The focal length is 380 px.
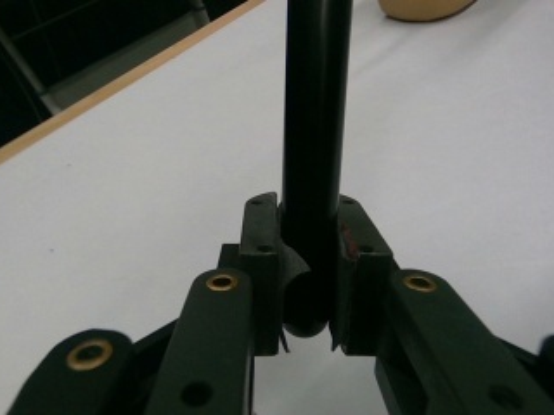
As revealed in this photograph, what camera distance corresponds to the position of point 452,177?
16.8cm

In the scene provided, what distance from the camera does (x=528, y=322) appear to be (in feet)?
0.39

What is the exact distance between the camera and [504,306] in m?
0.12

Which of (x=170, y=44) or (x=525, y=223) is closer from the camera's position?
(x=525, y=223)

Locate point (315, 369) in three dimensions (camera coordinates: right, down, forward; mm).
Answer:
(13, 53, 124)

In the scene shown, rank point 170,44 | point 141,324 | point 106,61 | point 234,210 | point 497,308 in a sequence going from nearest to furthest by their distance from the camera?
point 497,308 → point 141,324 → point 234,210 → point 106,61 → point 170,44

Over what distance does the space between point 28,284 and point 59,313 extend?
3.5cm

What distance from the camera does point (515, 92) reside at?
0.648ft

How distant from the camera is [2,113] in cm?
142.1

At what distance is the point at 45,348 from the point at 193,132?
155mm

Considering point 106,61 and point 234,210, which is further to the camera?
point 106,61

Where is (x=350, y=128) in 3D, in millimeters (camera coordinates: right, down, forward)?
(41, -44, 212)

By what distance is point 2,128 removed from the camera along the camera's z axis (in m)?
1.39

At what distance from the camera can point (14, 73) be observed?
130.2 cm

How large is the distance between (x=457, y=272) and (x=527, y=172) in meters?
0.06

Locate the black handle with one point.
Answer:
[314,104]

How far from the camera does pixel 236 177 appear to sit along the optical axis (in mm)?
207

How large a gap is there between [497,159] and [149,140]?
0.21 m
